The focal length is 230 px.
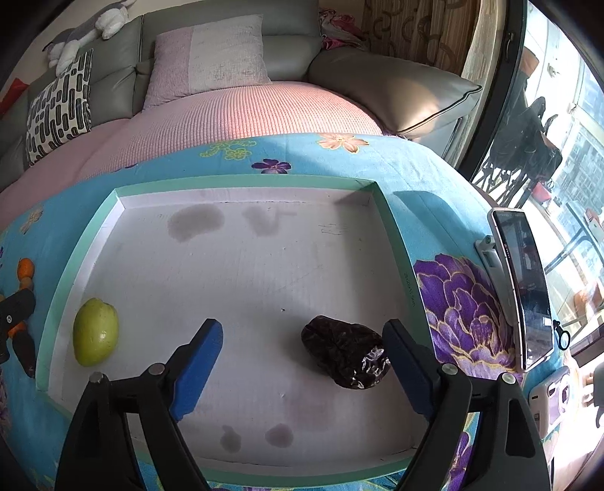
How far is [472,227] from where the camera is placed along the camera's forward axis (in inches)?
9.06

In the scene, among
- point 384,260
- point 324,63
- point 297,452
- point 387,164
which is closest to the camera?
point 297,452

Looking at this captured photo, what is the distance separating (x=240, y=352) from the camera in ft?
0.46

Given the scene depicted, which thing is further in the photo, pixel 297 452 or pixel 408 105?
pixel 408 105

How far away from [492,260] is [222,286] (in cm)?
28.0

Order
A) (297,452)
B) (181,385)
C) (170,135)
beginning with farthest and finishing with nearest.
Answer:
1. (170,135)
2. (297,452)
3. (181,385)

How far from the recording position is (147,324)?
0.467ft

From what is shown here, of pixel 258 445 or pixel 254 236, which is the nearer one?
pixel 258 445

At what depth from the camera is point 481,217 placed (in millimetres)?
245

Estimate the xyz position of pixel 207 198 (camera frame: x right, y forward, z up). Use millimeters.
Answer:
(-95, 218, 63)

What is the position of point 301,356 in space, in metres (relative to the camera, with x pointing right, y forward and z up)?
(0.000, 0.141, -0.063)

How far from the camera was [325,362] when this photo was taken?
0.12 meters

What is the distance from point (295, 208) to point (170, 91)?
642 mm

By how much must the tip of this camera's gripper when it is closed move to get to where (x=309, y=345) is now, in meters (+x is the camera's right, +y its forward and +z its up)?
(0.004, 0.005, -0.016)

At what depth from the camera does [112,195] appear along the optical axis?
0.622ft

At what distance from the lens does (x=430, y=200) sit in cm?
24.8

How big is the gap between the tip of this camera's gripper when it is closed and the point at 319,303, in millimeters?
38

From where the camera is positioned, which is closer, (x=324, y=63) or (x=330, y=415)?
(x=330, y=415)

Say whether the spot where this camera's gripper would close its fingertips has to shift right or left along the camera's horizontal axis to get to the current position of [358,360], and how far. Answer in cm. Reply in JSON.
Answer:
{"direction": "right", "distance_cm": 3.0}

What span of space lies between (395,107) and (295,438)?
0.56 metres

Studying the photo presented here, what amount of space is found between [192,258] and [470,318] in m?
0.24

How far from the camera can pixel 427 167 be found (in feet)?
1.00

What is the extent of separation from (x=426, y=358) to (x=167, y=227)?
0.758 ft

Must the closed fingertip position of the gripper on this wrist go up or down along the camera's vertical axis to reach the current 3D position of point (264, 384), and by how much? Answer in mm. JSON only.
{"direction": "down", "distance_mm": 41}

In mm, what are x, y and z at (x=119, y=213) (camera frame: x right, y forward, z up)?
(-212, 206, 54)

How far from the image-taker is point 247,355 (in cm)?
13.9

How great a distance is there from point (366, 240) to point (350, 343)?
0.11 meters
